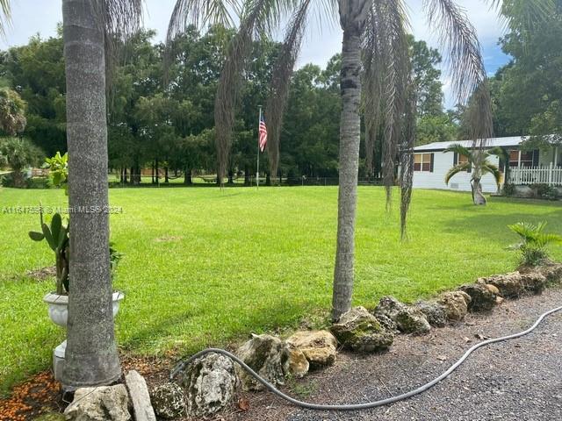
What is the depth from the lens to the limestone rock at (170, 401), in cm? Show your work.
Edge pixels: (168, 381), (168, 420)
Actual size across the view ≈ 21.7 cm
Apparent size = 420 - 381 = 39 px
Focal length ≈ 410 px
Depth = focal length * actual size / apparent size = 410 * 21.7 / 39 = 228.1 cm
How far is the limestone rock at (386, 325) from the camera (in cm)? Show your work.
Edge pixels: (376, 314), (399, 332)
Actual size across the view ≈ 25.2 cm
Apparent size = sqrt((399 - 376)^2 + (332 - 314)^2) = 29 px
Depth = focal length * actual size / apparent size = 410 * 25.2 / 29 = 356.3 cm
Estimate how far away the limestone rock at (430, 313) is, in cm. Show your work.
Edge pixels: (421, 300), (442, 326)
Actual size across the view ≈ 31.3 cm
Apparent size = sqrt((442 - 421)^2 + (326 - 300)^2) = 33 px
Depth = focal length * actual size / apparent size = 410 * 31.3 / 33 = 388.9 cm
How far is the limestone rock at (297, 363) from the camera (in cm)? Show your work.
Edge pixels: (295, 347), (295, 378)
Actual size across the view ≈ 21.3 cm
Apparent size = 378 - 347 = 31 px
Depth = focal length * actual size / apparent size = 410 * 21.3 / 31 = 281.7 cm
